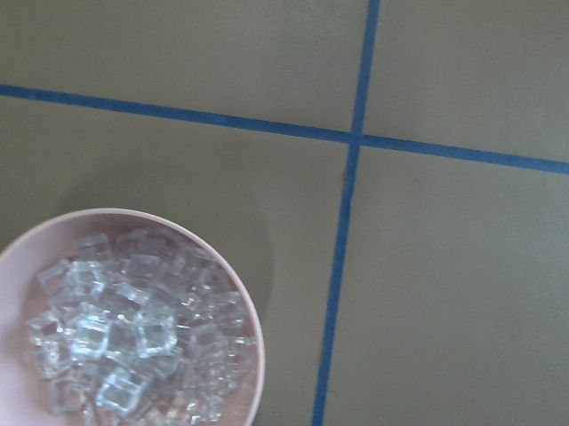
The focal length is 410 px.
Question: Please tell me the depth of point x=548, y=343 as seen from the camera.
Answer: Looks like 0.369 m.

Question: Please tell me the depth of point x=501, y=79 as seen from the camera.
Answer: Looks like 0.367 m.

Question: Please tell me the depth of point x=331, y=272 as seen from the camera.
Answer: Looks like 0.369 m.

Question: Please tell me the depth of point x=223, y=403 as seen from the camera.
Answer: Looks like 0.319 m.

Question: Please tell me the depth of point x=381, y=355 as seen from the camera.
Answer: Looks like 0.369 m.

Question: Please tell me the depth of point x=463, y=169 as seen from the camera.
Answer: Looks like 0.368 m.

